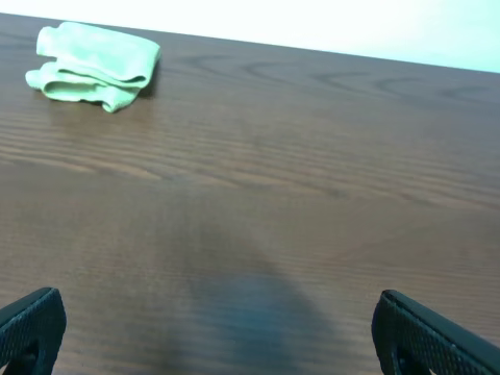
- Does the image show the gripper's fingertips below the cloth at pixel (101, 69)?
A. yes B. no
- A
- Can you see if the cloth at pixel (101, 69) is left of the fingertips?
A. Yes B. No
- A
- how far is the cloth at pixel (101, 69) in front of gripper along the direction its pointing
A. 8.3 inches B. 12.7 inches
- B
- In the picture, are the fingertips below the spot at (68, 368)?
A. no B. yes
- A
